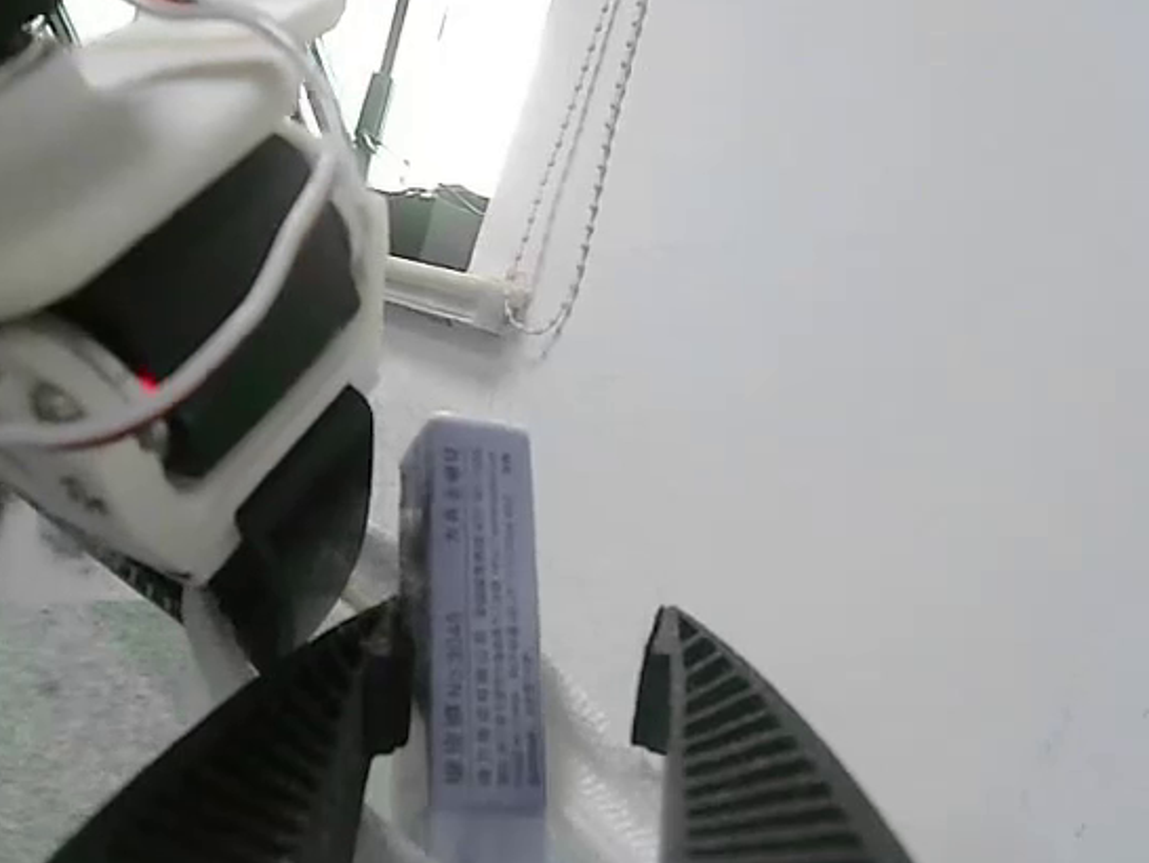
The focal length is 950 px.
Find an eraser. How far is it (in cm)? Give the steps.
Pixel: (472, 628)
Opposite edges: (420, 653), (540, 647)
Size in the image = √((540 − 420)² + (653 − 647)²) = 120 px
Physical size ≈ 1.6 cm
Distance from the camera = focal length × physical size / size in the image = 950 × 1.6 / 120 = 12.7 cm
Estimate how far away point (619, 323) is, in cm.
55.6
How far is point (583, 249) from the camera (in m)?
0.588
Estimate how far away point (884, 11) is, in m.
0.477
